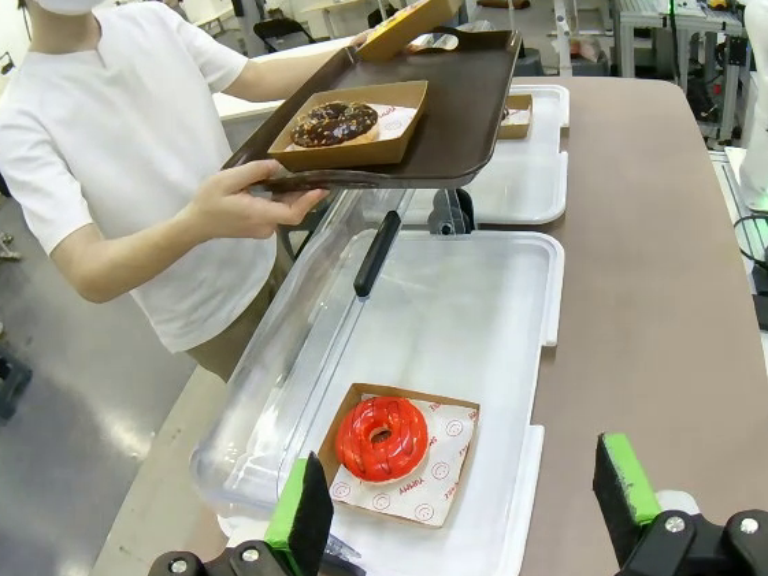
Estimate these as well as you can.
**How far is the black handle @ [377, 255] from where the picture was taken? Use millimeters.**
Depth: 398 mm.

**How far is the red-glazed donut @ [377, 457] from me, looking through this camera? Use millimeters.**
It's roughly 454 mm from the lens.

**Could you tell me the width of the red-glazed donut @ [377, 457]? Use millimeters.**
About 87 mm, judging by the image.

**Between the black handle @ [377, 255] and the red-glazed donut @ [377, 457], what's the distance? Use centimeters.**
19.1 cm

